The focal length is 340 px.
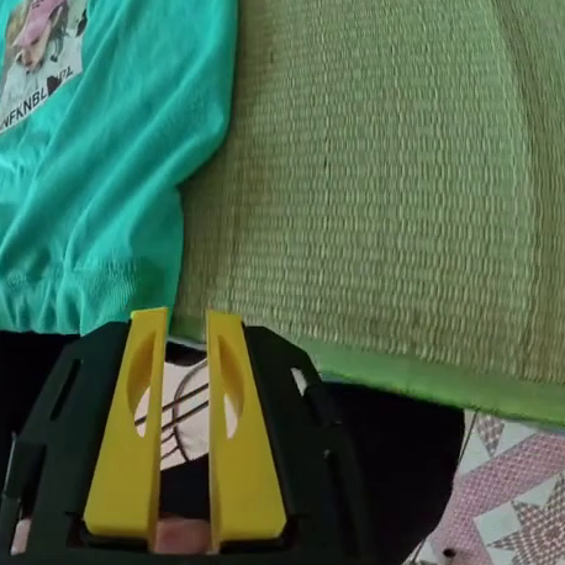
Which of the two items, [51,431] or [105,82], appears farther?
[105,82]

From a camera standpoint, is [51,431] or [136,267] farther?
[136,267]

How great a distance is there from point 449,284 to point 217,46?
221mm

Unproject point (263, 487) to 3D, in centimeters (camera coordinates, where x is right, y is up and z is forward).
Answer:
(-0.2, -4.2, 6.3)

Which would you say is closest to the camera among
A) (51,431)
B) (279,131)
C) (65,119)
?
(51,431)

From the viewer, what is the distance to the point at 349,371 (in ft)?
0.668

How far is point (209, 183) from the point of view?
240 mm

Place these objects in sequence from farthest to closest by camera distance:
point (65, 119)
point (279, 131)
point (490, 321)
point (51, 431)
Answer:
1. point (65, 119)
2. point (279, 131)
3. point (490, 321)
4. point (51, 431)

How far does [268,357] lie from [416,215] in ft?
0.422

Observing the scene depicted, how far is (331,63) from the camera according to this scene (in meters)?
0.205

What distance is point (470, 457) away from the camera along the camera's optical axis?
2.481ft

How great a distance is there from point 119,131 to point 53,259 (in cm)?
14.5

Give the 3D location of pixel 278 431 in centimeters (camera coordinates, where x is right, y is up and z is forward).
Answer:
(0.0, -3.4, 7.6)

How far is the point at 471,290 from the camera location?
16.9cm

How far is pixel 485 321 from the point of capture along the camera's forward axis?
166mm

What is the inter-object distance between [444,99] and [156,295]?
228 mm

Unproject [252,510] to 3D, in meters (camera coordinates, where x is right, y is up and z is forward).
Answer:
(-0.004, -0.044, 0.058)

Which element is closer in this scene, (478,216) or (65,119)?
(478,216)

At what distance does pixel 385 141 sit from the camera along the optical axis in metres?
0.192

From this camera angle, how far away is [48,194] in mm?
291

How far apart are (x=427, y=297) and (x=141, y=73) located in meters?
0.281

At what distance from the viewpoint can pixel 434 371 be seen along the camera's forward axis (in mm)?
176

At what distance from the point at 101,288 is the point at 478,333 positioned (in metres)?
0.269
